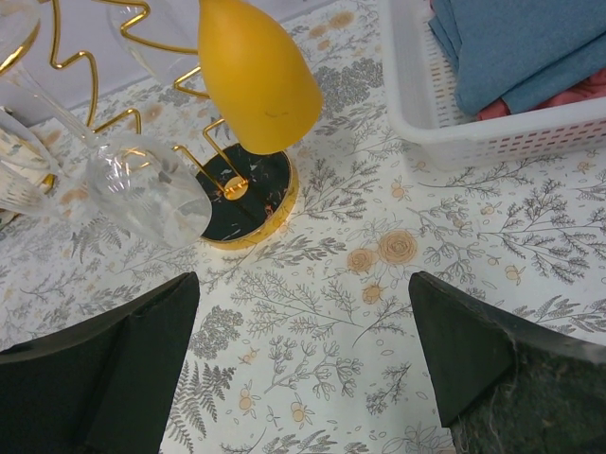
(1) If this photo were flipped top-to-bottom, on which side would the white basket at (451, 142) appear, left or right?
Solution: right
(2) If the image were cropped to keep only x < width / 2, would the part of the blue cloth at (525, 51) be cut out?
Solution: yes
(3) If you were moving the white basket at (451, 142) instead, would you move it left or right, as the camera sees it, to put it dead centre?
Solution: left
